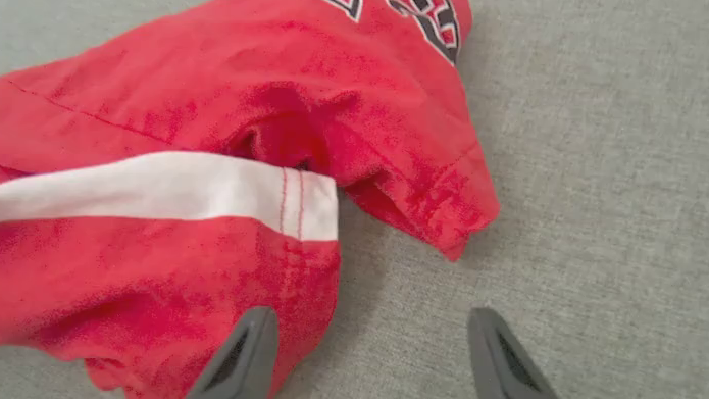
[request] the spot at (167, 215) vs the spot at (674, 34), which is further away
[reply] The more distant is the spot at (674, 34).
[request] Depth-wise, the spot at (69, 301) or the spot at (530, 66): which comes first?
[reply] I'd say the spot at (69, 301).
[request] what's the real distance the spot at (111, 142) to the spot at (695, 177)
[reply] Close to 178 mm.
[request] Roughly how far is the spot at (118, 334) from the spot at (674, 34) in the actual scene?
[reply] Straight line: 214 mm.
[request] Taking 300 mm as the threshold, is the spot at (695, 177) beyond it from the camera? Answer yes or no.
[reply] No.
